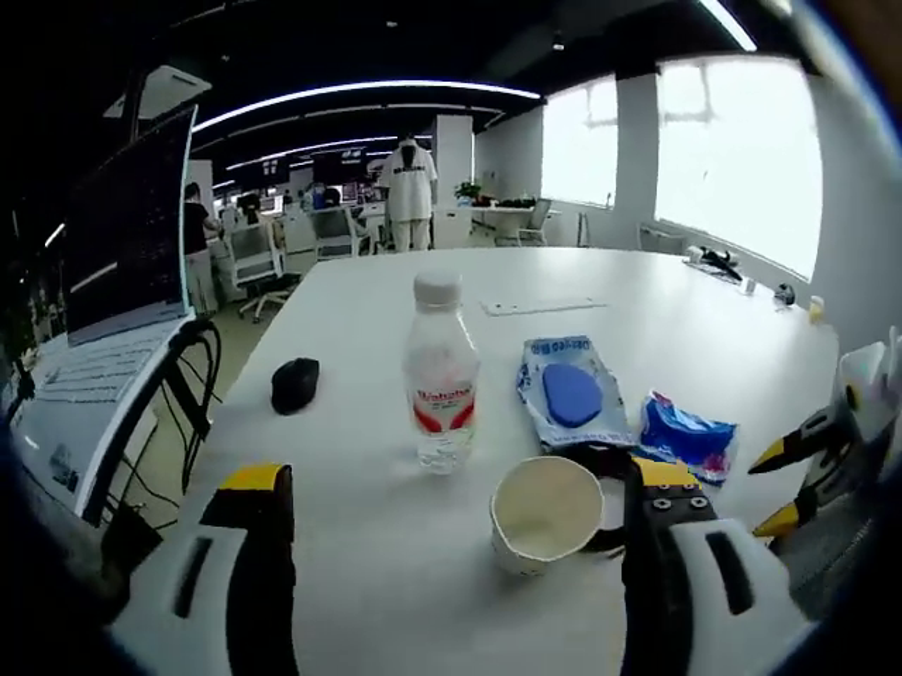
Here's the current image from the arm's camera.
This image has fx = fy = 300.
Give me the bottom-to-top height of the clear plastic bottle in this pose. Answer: Its top is 17.7 cm up.
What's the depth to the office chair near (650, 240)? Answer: The camera is 214.6 cm from the office chair near (650, 240).
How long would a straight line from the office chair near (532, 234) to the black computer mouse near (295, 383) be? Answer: They're about 315.1 cm apart.
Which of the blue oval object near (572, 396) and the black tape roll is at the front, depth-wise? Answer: The black tape roll sits closer.
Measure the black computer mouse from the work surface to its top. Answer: It's 3.3 cm tall.
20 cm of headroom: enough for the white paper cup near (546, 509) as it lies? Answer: yes
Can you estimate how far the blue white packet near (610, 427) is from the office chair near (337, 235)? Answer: It comes to 271.8 cm.
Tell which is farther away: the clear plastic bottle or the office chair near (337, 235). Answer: The office chair is deeper.
